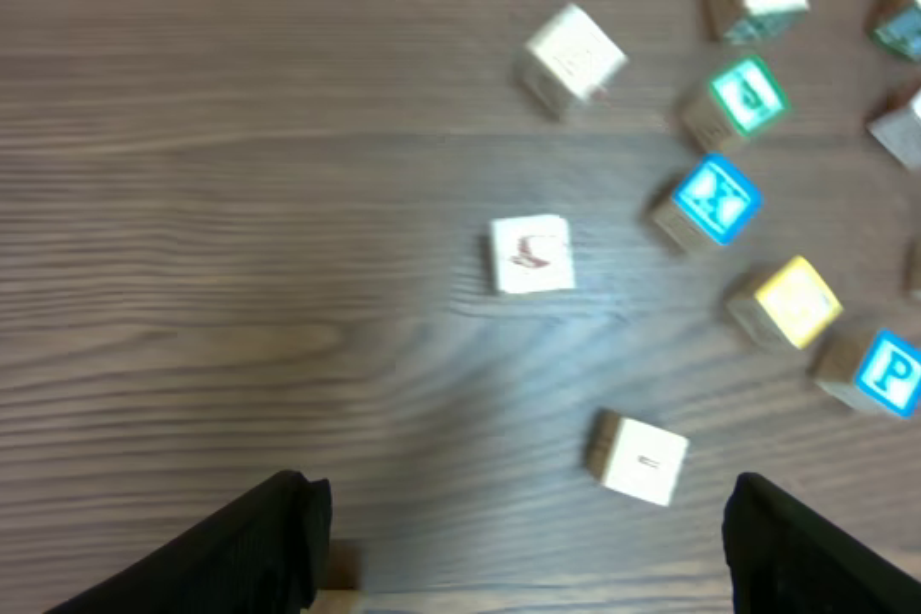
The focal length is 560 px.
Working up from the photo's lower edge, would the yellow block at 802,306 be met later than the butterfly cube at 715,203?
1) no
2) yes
1
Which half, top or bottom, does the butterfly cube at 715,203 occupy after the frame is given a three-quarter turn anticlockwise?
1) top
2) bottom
2
